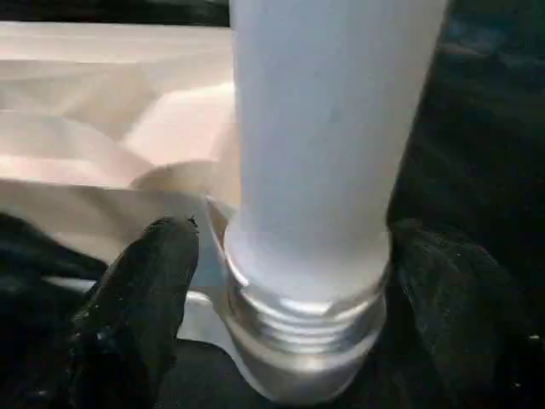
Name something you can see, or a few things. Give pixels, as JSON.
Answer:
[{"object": "threaded collar", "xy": [306, 333]}]

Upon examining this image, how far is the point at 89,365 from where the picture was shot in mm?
53

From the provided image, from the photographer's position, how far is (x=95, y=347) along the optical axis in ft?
0.177
